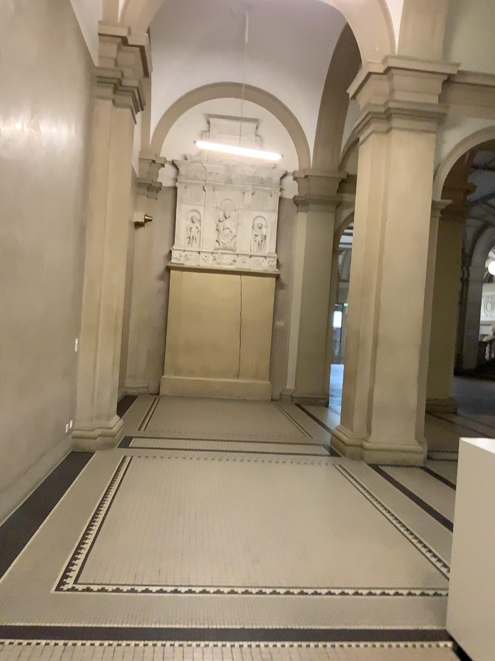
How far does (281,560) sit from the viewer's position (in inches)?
138

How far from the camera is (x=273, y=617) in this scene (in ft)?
9.28

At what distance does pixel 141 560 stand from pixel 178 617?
0.68 meters

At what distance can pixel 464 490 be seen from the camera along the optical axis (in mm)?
2670

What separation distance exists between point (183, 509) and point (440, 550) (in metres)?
1.93

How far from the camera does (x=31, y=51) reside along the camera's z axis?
388 centimetres

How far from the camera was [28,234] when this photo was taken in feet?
12.9

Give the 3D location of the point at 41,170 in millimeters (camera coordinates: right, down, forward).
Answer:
(-1554, -1184, 4129)

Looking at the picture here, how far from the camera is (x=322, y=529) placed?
4098 millimetres

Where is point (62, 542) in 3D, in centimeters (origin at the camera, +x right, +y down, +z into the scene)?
(-120, 137, 354)

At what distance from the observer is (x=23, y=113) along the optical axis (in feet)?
12.2

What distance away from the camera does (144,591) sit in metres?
3.01

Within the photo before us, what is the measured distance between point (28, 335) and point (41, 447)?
3.72ft

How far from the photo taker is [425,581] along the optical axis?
3.37 m

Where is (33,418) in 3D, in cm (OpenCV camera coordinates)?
(-172, 72, 441)

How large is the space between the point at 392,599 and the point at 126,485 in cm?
252
